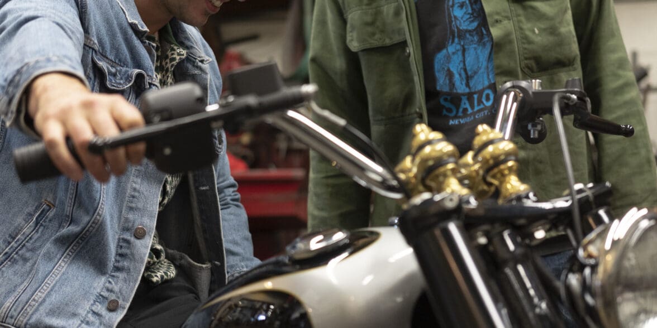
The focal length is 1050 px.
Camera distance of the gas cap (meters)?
1.25

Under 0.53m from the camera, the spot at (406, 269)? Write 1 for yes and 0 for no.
0

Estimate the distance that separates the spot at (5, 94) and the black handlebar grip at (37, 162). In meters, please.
0.17

